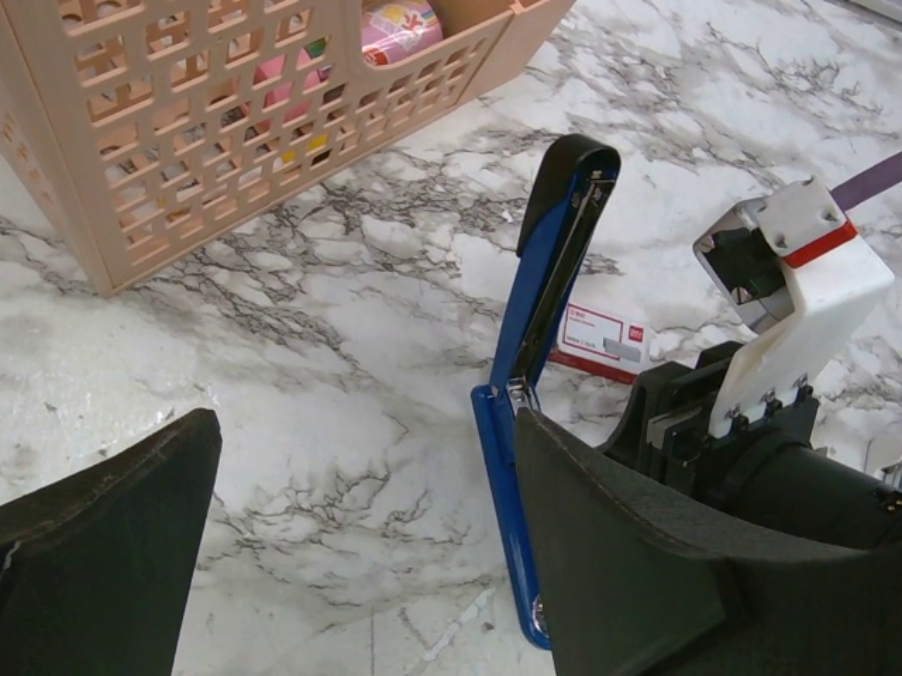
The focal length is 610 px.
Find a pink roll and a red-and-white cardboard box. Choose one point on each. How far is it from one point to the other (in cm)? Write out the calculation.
Pink roll: pixel (403, 28), depth ≈ 34.9 cm
Red-and-white cardboard box: pixel (602, 344), depth ≈ 38.3 cm
Offset in the image plane ≈ 22.0 cm
Depth offset = 38.3 − 34.9 = 3.4 cm
Total distance = √(offset in the image plane² + depth offset²) = √(22.0² + 3.4²) = 22.3 cm
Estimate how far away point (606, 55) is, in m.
0.46
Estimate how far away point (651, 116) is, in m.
0.46
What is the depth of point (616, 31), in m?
0.47
